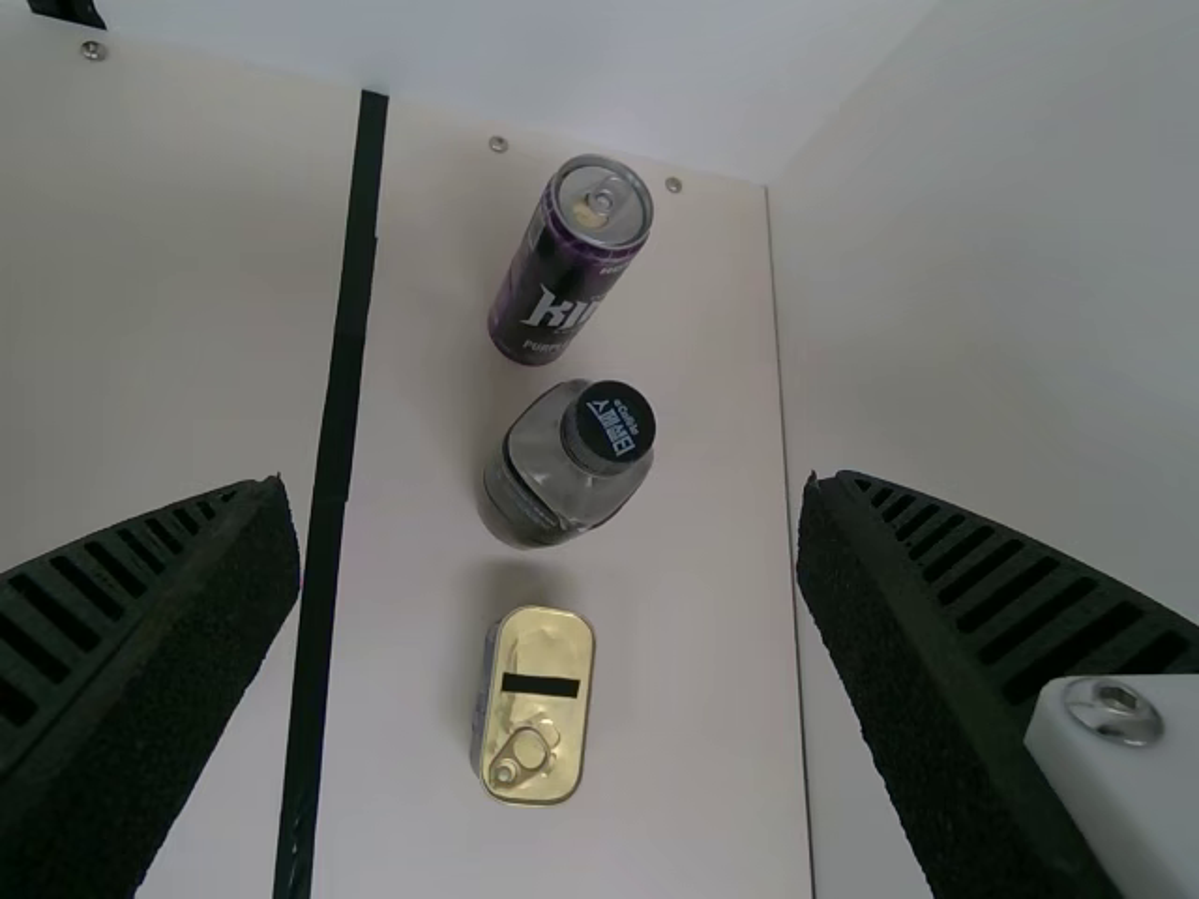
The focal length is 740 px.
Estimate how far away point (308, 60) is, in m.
0.487
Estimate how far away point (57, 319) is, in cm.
40.7
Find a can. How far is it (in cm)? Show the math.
Position in the image: (592, 216)
Opposite edges: (527, 232), (607, 290)
Apparent size = √((607 - 527)² + (290 - 232)²) = 99 px
Actual size ≈ 5.2 cm
Depth = focal length × actual size / apparent size = 740 × 5.2 / 99 = 38.9 cm
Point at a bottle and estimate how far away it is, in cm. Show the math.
Position in the image: (572, 459)
Opposite edges: (520, 415), (616, 511)
Apparent size = √((616 - 520)² + (511 - 415)²) = 136 px
Actual size ≈ 6.4 cm
Depth = focal length × actual size / apparent size = 740 × 6.4 / 136 = 34.8 cm
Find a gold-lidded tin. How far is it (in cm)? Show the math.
Position in the image: (534, 692)
Opposite edges: (521, 804), (542, 607)
Apparent size = √((542 - 521)² + (804 - 607)²) = 198 px
Actual size ≈ 10.0 cm
Depth = focal length × actual size / apparent size = 740 × 10.0 / 198 = 37.4 cm
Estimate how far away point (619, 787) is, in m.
0.439
